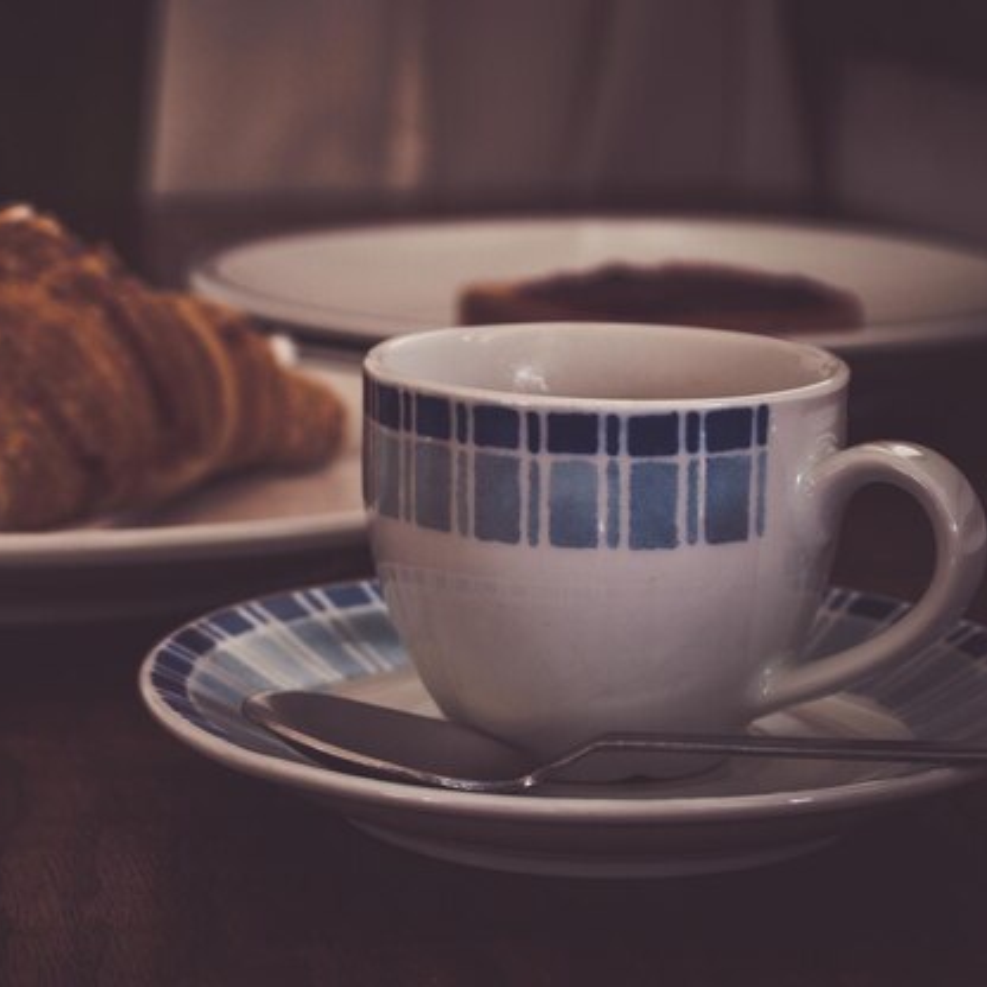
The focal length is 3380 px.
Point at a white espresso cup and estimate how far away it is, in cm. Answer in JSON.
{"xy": [629, 523], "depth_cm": 46.9}
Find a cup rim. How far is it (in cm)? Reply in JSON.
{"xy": [606, 402], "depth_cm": 46.5}
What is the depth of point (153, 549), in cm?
55.0
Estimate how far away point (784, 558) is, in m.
0.477
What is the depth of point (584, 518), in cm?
46.9
